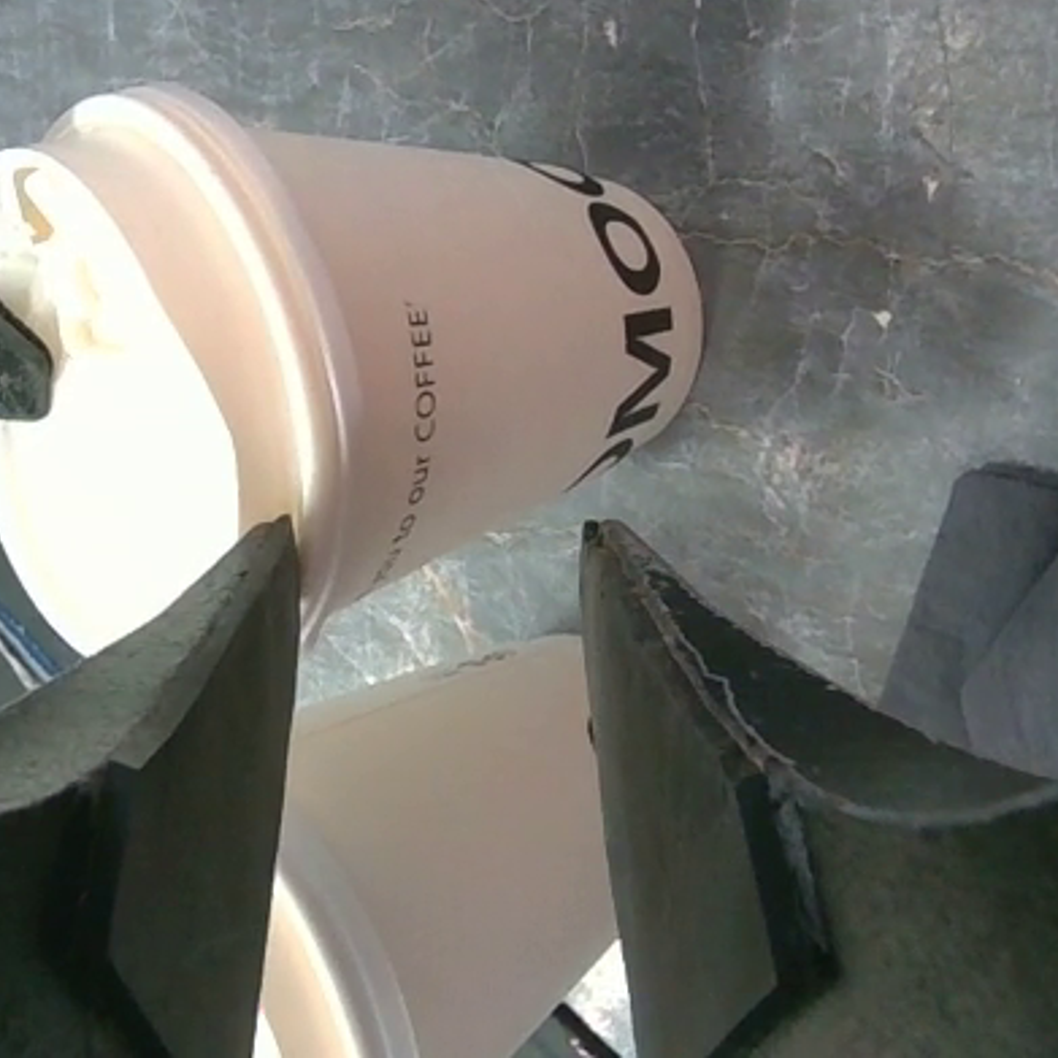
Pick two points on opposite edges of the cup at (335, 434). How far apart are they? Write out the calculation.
Real size ≈ 6.5 cm
Edge pixels: (313, 140), (348, 601)
Apparent size = √((348 − 313)² + (601 − 140)²) = 462 px
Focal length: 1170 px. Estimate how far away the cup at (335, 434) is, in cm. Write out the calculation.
Distance = focal length × real size / apparent size = 1170 × 6.5 / 462 = 16.5 cm
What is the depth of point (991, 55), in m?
0.19
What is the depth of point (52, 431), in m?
0.18
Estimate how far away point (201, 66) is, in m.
0.33
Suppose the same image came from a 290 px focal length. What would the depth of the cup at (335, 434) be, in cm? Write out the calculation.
Distance = focal length × real size / apparent size = 290 × 6.5 / 462 = 4.1 cm
